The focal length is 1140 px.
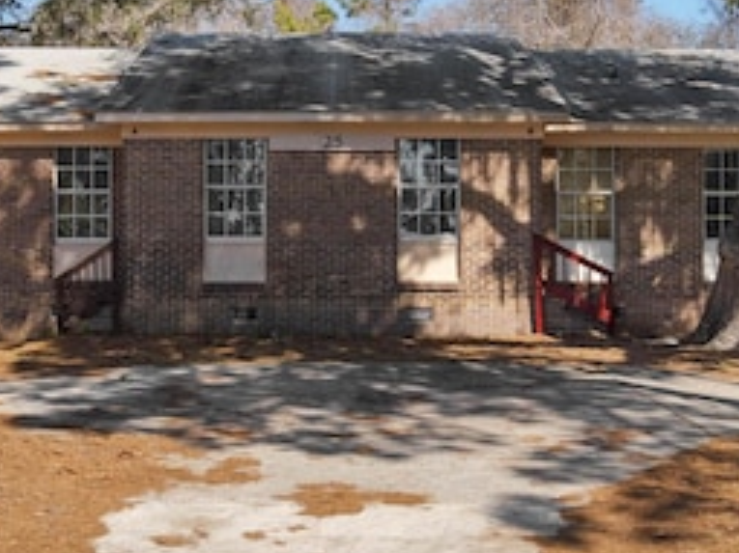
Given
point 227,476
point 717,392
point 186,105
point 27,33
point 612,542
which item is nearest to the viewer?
point 612,542

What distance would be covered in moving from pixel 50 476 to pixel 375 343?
8677mm

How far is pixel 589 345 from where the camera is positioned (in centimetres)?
1581

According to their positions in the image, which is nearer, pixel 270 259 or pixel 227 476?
pixel 227 476

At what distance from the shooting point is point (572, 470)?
8136 millimetres

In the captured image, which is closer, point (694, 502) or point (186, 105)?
point (694, 502)

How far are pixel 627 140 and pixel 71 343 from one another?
9.29m

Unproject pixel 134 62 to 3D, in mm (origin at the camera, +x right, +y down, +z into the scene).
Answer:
(-4078, -3724, 19553)

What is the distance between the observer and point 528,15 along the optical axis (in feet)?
138

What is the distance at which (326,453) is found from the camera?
343 inches

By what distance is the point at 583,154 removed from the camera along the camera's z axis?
18.8 m

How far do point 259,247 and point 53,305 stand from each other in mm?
3549

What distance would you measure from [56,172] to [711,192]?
35.1 ft

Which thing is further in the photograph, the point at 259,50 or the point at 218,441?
the point at 259,50

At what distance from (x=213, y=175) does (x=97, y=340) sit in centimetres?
300

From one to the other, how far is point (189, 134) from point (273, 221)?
71.3 inches

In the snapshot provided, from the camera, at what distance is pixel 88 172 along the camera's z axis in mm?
18252

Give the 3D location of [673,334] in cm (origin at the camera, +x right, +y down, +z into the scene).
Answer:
(491, 93, 1869)

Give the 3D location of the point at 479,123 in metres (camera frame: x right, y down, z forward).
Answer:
(1.60, -2.26, 16.73)

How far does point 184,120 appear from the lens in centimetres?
1661

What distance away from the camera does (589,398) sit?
11.2 m

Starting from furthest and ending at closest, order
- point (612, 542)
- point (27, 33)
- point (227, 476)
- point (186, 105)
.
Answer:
point (27, 33)
point (186, 105)
point (227, 476)
point (612, 542)

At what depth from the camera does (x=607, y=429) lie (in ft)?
31.5
